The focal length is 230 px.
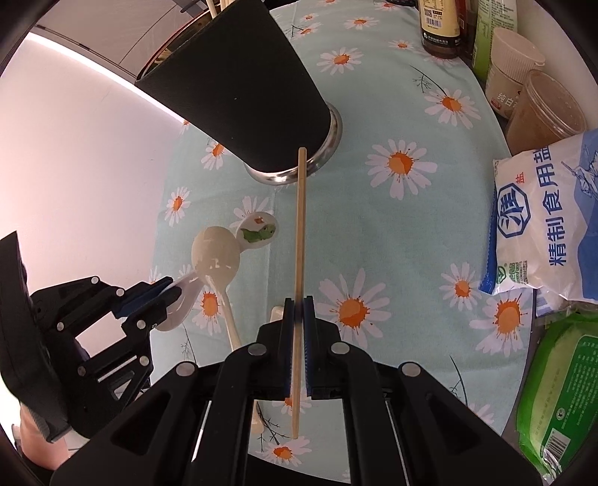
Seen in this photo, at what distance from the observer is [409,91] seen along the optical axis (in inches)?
7.08

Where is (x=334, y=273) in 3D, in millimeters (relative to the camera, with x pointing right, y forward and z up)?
(31, 188, -21)

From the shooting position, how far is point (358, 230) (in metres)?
0.185

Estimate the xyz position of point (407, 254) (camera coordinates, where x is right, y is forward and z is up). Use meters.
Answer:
(0.087, 0.164, -0.004)

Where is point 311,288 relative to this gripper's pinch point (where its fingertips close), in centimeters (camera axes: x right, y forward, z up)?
(1.2, 6.5, 0.2)

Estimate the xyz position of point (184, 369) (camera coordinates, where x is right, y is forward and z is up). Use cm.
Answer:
(-3.8, 6.4, -4.1)

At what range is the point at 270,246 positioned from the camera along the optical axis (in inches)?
8.62

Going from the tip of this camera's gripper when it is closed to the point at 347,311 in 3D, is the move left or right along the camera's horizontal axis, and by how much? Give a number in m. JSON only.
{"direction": "right", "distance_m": 0.040}

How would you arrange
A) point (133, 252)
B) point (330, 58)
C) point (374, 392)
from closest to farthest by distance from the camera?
1. point (374, 392)
2. point (330, 58)
3. point (133, 252)

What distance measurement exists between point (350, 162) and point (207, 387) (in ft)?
0.660

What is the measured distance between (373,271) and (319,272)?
4.5 cm

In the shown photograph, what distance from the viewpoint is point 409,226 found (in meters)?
0.167

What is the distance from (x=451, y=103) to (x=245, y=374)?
0.272 m

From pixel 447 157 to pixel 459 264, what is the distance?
9.4cm

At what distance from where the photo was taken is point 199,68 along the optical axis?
91 mm

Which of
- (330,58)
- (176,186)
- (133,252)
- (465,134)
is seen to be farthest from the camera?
(133,252)

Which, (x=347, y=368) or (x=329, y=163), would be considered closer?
(x=347, y=368)

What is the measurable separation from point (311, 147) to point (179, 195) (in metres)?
0.218

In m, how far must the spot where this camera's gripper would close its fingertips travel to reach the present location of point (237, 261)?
0.063

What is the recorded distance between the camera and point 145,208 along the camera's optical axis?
1.252 meters

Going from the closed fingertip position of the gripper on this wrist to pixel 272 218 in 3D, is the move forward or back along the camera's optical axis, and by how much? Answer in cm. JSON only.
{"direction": "forward", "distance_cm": 3.4}

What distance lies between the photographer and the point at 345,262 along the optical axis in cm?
18.6

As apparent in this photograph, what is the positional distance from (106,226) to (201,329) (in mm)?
1275

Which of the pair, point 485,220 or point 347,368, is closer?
point 347,368

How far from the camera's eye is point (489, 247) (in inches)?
5.23

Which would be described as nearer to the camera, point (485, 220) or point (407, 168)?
point (485, 220)

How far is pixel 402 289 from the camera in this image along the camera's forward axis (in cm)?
16.2
